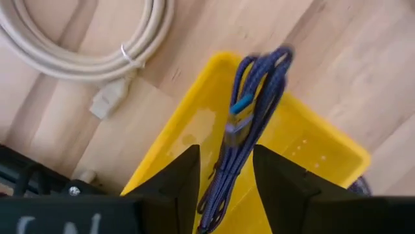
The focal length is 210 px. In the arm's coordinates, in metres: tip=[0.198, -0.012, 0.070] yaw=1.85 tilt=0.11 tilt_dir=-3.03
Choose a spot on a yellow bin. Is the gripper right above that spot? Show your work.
Yellow bin: pixel (311, 146)
Where the gripper would land: (228, 155)
Offset right in the picture ≈ 0.073 m
Offset up in the picture ≈ -0.016 m (measured in the arm's xy plane; from this camera angle, the point appears above the landing spot)
Picture right, in the arm's axes = (cos(yaw), sin(yaw)) = (cos(1.85), sin(1.85)) = (-0.276, 0.961)
Picture up, in the arm's axes = (-sin(yaw), cos(yaw)) = (-0.961, -0.276)
Move = offset right × picture right + offset up × picture up = 0.073 × (-0.276, 0.961) + (-0.016) × (-0.961, -0.276) = (-0.005, 0.075) m
Target = tip + move = (0.198, -0.012) + (-0.005, 0.075) = (0.193, 0.063) m
Length of the move = √((-0.005)² + 0.075²) = 0.075 m
Lined up (within 0.02 m)? 0.075 ≥ 0.02, so no
